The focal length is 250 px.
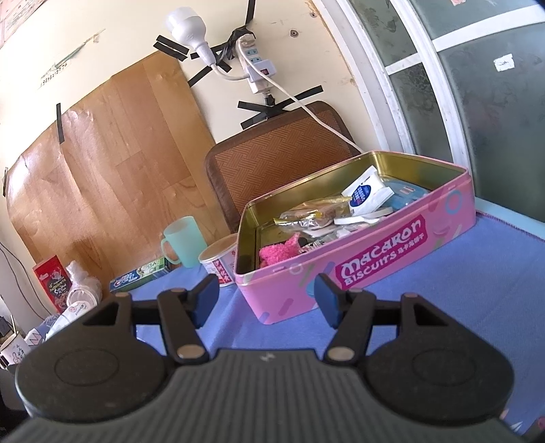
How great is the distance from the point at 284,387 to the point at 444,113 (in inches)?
19.15

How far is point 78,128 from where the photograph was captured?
523 millimetres

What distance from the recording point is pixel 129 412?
3.3cm

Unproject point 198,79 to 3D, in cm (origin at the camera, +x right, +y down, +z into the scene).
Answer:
(-16.9, -34.5, 54.3)

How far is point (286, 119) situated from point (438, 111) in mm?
353

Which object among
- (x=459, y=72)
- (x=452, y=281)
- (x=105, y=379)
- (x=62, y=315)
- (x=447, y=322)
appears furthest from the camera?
(x=62, y=315)

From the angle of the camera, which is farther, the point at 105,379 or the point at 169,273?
the point at 169,273

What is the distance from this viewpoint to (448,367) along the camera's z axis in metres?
0.042

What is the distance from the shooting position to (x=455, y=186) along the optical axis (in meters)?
0.213

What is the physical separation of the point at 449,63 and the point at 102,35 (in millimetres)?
843

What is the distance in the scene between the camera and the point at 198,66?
53.6 centimetres

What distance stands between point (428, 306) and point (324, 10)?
2.376 feet

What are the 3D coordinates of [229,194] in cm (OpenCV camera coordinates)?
(-8.7, -6.0, 59.1)

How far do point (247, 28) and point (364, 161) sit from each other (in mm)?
452

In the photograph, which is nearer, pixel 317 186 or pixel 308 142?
pixel 317 186

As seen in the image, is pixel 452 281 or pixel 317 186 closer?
pixel 452 281

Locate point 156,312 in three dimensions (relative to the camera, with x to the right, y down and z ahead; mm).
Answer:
(-41, 35, 84)

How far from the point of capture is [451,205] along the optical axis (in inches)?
8.57

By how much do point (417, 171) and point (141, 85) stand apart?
63.7 cm

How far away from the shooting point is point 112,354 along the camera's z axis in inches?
1.91

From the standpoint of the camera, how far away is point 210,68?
540 millimetres

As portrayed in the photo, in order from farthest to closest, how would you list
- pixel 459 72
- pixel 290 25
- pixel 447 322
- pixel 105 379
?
pixel 290 25 → pixel 459 72 → pixel 447 322 → pixel 105 379

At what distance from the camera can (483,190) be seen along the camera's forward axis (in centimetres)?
34.7
